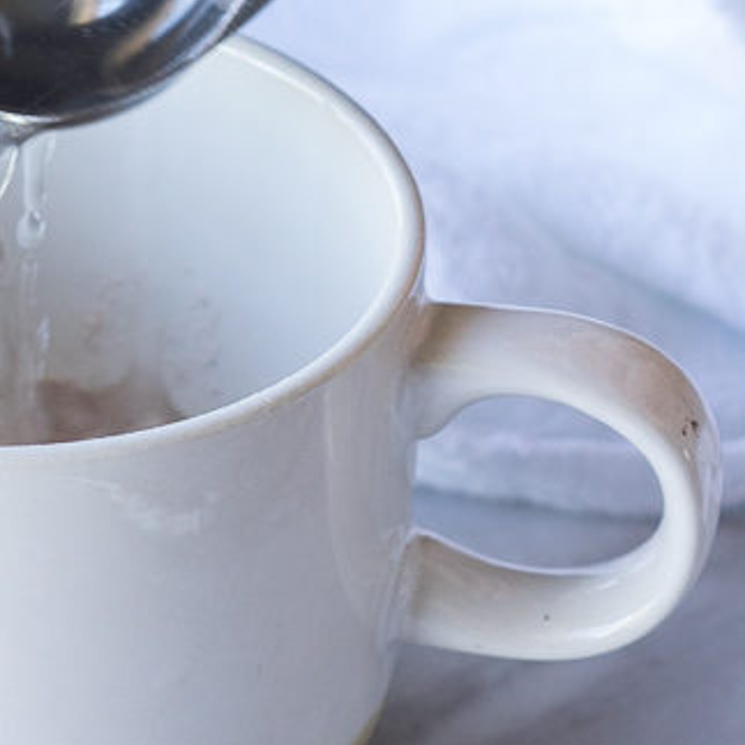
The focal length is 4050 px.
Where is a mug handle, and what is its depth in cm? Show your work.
Location: (621, 407)
Edges: (561, 314), (561, 656)
Apparent span = 656 - 314 = 342 px
Physical span ≈ 3.3 cm
Depth = focal length * physical span / apparent span = 4050 * 3.3 / 342 = 39.1 cm
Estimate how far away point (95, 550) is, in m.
0.370
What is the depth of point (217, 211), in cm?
44.6
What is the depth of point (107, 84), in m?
0.405
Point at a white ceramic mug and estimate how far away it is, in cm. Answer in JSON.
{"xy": [26, 580], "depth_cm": 37.0}
